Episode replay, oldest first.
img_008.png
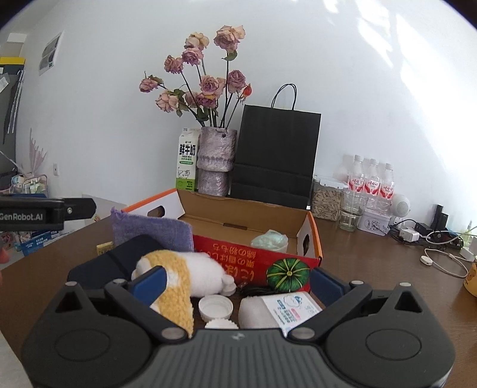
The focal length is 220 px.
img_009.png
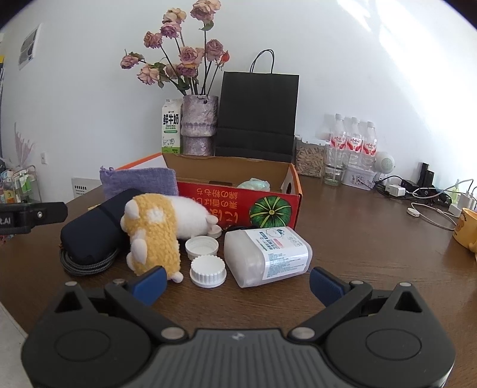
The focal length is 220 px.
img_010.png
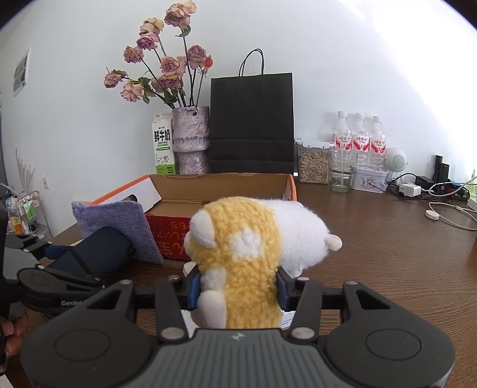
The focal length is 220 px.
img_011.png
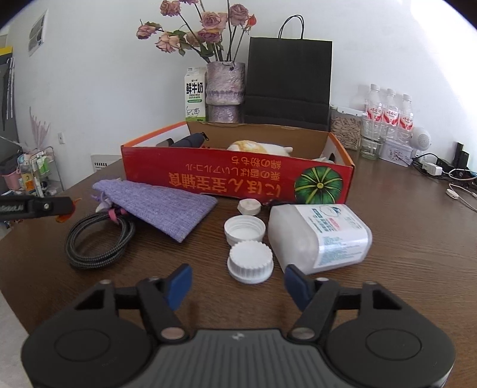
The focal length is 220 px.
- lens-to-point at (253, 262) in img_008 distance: 11.5 inches.
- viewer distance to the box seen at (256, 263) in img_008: 11.5 inches.
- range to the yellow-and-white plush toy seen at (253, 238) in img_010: 4.6 inches.
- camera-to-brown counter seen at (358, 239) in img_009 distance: 13.3 inches.
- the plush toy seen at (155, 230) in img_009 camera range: 8.6 inches.
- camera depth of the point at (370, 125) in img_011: 20.4 inches.
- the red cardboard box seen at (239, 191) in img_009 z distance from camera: 11.8 inches.
